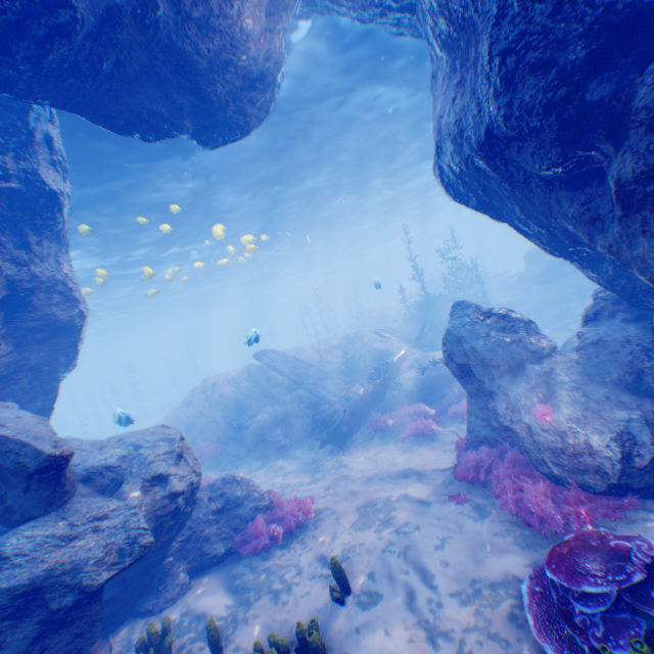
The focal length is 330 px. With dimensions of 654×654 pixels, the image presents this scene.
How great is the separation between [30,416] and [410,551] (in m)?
7.33

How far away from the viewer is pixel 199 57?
634 cm

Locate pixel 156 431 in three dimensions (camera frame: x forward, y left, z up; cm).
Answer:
(762, 397, -244)

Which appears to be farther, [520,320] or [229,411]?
[229,411]

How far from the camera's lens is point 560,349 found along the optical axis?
10.3 metres

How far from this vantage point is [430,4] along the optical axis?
18.4 feet

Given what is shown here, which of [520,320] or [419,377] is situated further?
[419,377]

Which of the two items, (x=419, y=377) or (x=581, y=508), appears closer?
(x=581, y=508)

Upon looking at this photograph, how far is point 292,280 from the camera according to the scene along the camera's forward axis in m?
61.5

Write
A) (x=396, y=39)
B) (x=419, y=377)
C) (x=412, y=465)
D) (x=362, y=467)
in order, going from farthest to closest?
(x=419, y=377)
(x=396, y=39)
(x=362, y=467)
(x=412, y=465)

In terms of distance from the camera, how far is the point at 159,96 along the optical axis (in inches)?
267

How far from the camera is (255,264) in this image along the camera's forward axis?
37469 millimetres

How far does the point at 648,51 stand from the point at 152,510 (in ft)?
32.4

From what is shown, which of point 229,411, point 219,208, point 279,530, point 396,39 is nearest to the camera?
point 279,530

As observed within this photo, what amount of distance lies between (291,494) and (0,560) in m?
7.03

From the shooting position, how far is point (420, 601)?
4914 millimetres

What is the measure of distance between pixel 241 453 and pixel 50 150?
41.3ft

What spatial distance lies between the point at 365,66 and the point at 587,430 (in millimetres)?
13804

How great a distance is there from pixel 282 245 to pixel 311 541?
29875mm

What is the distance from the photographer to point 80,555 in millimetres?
4852

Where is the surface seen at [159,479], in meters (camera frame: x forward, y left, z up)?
(6.54, 3.34, -3.05)

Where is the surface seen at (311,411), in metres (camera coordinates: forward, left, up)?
(15.09, 0.73, -3.89)

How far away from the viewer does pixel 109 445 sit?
7113 mm
